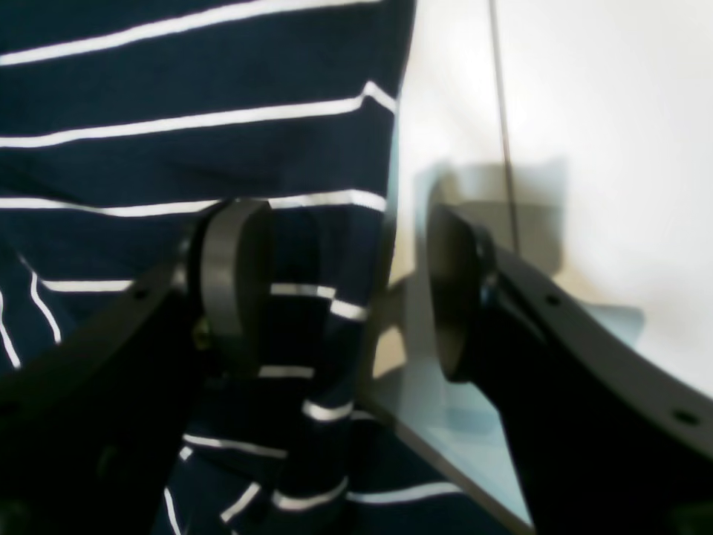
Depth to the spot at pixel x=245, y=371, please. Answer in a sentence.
The spot at pixel x=245, y=371 appears at a camera distance of 9.0 centimetres.
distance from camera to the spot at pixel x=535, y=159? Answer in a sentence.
The camera is separated from the spot at pixel x=535, y=159 by 10.6 centimetres.
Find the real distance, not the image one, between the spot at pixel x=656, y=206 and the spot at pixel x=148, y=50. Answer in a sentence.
The estimated distance from the spot at pixel x=148, y=50 to the spot at pixel x=656, y=206 is 14.3 centimetres.
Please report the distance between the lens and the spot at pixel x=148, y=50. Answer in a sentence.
From the lens, the spot at pixel x=148, y=50 is about 11.6 centimetres away.
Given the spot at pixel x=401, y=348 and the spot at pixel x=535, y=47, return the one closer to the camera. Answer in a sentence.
Between the spot at pixel x=401, y=348 and the spot at pixel x=535, y=47, the one more in the foreground is the spot at pixel x=535, y=47.
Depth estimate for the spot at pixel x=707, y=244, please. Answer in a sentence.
The estimated depth of the spot at pixel x=707, y=244 from the camera is 10.2 centimetres.
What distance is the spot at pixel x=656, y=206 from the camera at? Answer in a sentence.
The camera is separated from the spot at pixel x=656, y=206 by 10.2 centimetres.
